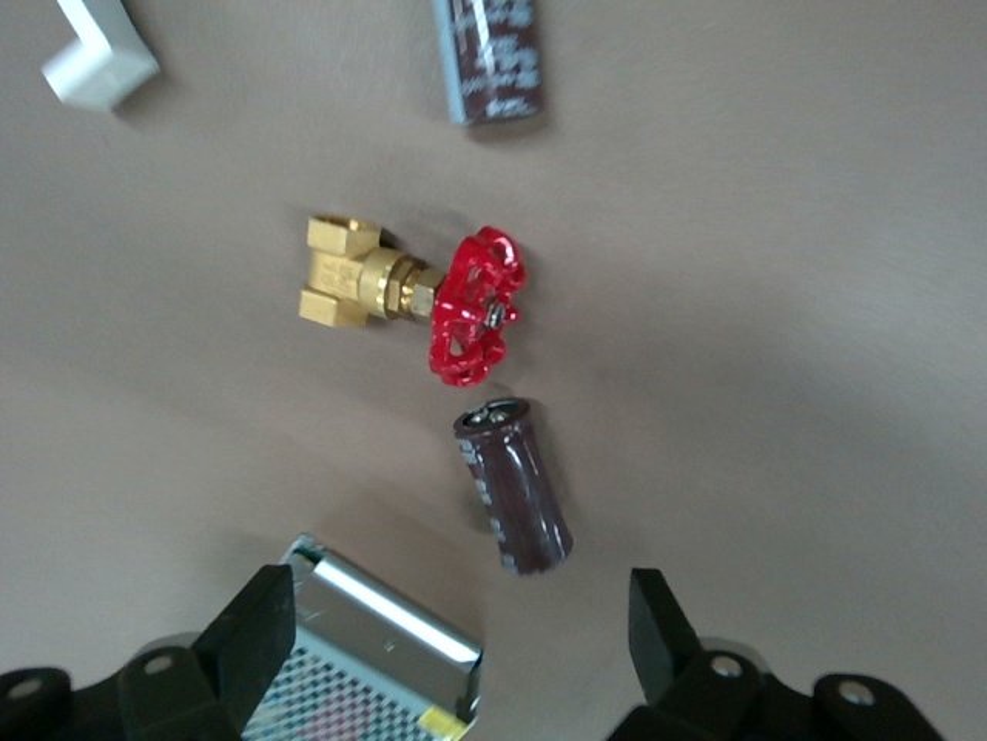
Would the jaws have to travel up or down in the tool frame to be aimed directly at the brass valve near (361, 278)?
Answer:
It's up in the gripper's frame.
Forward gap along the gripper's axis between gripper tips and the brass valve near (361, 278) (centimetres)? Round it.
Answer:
About 4cm along the axis.
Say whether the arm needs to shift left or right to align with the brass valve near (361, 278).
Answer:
Left, I think.
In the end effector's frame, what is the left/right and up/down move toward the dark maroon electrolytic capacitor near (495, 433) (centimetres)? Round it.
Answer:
Move the gripper 1cm right and 4cm up.
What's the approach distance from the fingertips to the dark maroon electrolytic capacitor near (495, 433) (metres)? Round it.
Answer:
0.05m ahead.
